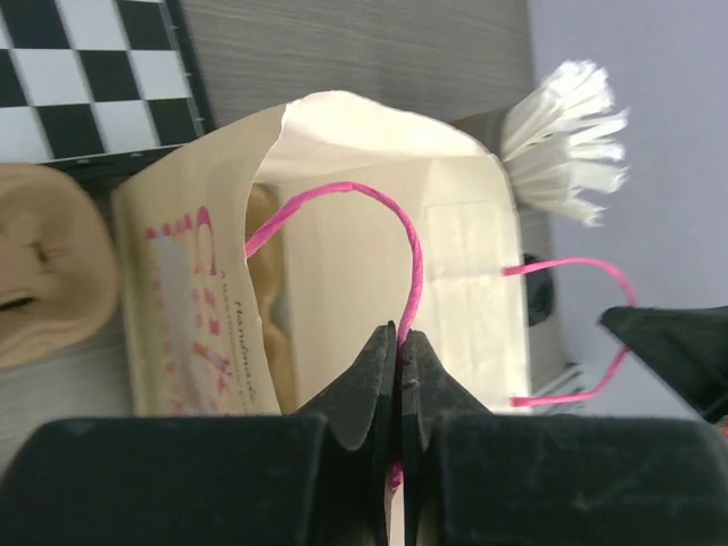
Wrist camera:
Q1. At what distance from the camera does pixel (79, 225) appear?
A1. That's 306 millimetres.

Q2. Depth order question: does pixel (621, 40) come after pixel (100, 108) going away from the camera? Answer yes or no.
A2. yes

Q3. Pixel (552, 80) or pixel (97, 248): which one is nearer the camera?
A3. Pixel (97, 248) is closer to the camera.

Q4. From this vantage point, how far off is pixel (413, 44)?
A4. Close to 600 millimetres.

Q5. What is the distance between pixel (631, 214) and pixel (100, 108), measured point to point?
A5. Best guess: 720 millimetres.

